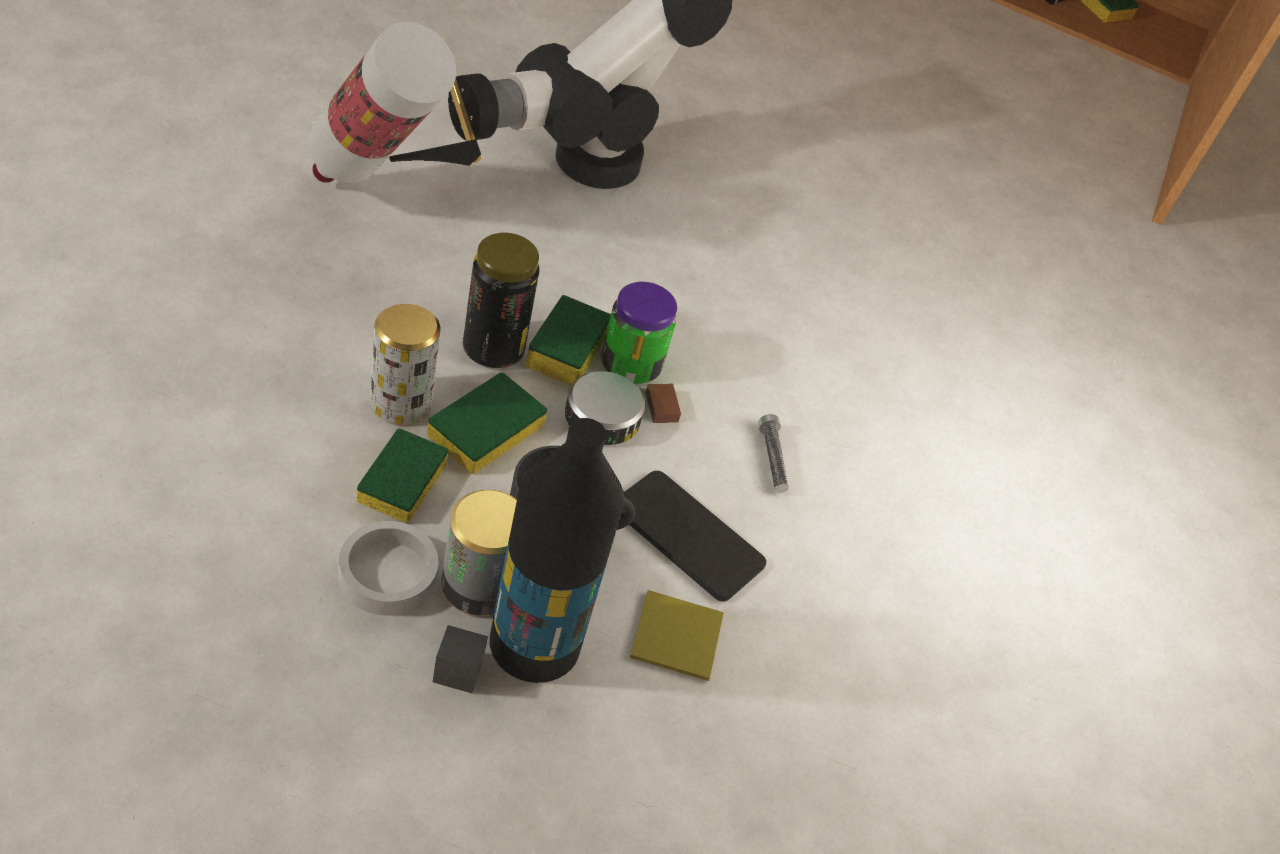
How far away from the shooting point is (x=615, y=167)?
1.740 m

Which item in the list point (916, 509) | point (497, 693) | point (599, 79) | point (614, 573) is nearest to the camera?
point (497, 693)

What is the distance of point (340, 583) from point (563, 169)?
0.701 m

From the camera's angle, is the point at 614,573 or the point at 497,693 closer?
the point at 497,693

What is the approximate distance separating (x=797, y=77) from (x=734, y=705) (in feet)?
3.561

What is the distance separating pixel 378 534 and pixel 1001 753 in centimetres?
64.2

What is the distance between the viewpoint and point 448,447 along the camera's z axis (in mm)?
1415

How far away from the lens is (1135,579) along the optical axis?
58.82 inches

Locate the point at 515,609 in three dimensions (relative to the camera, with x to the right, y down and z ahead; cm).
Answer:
(-11.0, 16.1, 119.4)

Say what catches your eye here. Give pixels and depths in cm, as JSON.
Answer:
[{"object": "bottle", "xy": [556, 556], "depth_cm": 111.6}]

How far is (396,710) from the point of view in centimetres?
122.0

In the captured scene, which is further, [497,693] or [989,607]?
[989,607]

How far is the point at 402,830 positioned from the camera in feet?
3.768

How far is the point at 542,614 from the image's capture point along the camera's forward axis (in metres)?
1.181

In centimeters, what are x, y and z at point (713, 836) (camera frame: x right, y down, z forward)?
(6.5, 36.3, 119.9)

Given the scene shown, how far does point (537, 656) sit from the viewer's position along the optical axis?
1231mm

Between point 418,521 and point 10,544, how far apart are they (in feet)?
1.236

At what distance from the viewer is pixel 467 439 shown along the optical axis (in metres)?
1.407
